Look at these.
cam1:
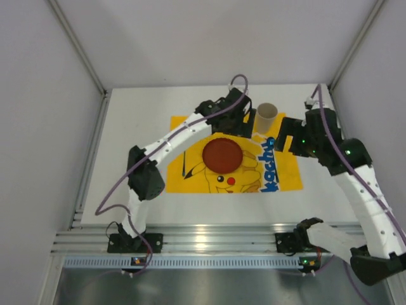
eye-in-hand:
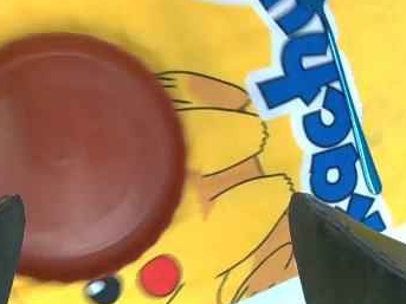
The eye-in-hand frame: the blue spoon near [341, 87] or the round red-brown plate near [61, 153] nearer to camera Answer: round red-brown plate
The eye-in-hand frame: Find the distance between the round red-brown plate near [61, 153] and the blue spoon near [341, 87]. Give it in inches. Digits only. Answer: 8.6
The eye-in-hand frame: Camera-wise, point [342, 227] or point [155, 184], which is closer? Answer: point [342, 227]
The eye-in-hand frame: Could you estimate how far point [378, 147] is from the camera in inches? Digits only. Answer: 15.2
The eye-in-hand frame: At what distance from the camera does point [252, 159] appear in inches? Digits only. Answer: 14.1
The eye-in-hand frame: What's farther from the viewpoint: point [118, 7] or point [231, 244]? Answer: point [231, 244]
